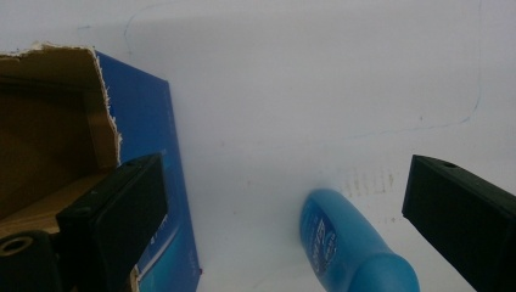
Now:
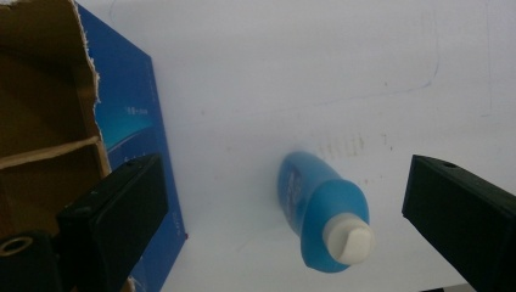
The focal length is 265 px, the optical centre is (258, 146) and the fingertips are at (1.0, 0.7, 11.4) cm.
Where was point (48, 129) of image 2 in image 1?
[58, 168]
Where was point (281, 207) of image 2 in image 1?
[303, 246]
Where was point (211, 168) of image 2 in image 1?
[229, 202]
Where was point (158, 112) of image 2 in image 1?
[175, 143]
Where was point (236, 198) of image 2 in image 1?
[255, 235]
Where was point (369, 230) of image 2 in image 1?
out of view
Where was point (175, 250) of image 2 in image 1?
[191, 286]
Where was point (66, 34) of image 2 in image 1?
[80, 72]
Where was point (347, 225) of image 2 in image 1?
out of view
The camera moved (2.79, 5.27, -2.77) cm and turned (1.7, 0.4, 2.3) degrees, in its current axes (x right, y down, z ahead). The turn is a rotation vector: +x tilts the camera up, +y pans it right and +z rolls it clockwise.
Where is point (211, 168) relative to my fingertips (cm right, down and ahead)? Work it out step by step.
Match in image 1: (229, 202)
Lens distortion: small
Corrected for the turn = (229, 202) rotated by (-1.7, -0.4, -2.3) degrees = (229, 211)
Disparity in y = 211 - 168 = 43 px
Pixels from centre = 211 - 146 = 65 px
Depth = (focal length · move down - pixels from centre · move ahead) / disparity = (265 · 5.27 - 65 · (-2.77)) / 43 = (1396.55 - (-180.05)) / 43 = 1576.6 / 43 = 36.7 cm
Right of the camera = (x - centre x) · depth / focal length = (211 - 258) · 36.7 / 265 = -6.5 cm
Down from the camera = (y - centre y) · depth / focal length = (168 - 146) · 36.7 / 265 = 3.0 cm
Offset = (right, down, depth) - fingertips = (-6.5, 3.0, 36.7) - (1.0, 0.7, 11.4) = (-7.5, 2.3, 25.3) cm
Between the fingers? no
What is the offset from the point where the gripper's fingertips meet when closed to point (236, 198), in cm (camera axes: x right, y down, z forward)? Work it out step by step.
Match in image 1: (255, 235)
Lens distortion: small
Corrected for the turn = (255, 235) rotated by (-1.7, -0.4, -2.3) degrees = (257, 244)
Disparity in y = 244 - 198 = 46 px
Pixels from centre = 244 - 146 = 98 px
Depth = (focal length · move down - pixels from centre · move ahead) / disparity = (265 · 5.27 - 98 · (-2.77)) / 46 = (1396.55 - (-271.46)) / 46 = 1668.01 / 46 = 36.3 cm
Right of the camera = (x - centre x) · depth / focal length = (236 - 258) · 36.3 / 265 = -3.0 cm
Down from the camera = (y - centre y) · depth / focal length = (198 - 146) · 36.3 / 265 = 7.1 cm
Offset = (right, down, depth) - fingertips = (-3.0, 7.1, 36.3) - (1.0, 0.7, 11.4) = (-4.0, 6.4, 24.9) cm
Between the fingers? no
